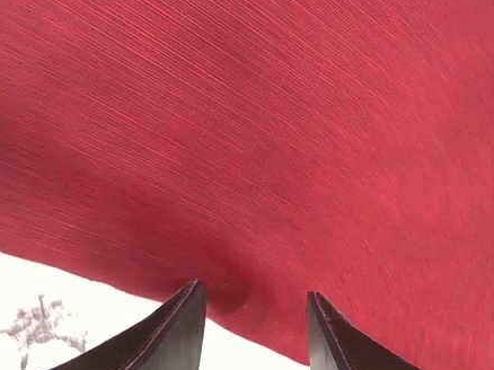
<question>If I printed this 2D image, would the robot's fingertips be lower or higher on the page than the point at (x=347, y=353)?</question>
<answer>higher</answer>
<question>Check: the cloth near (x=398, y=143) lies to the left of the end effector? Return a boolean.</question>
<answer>false</answer>
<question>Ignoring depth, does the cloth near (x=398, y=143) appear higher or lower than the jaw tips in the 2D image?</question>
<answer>higher</answer>
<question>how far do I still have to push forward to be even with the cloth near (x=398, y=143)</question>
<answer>approximately 6.8 cm</answer>
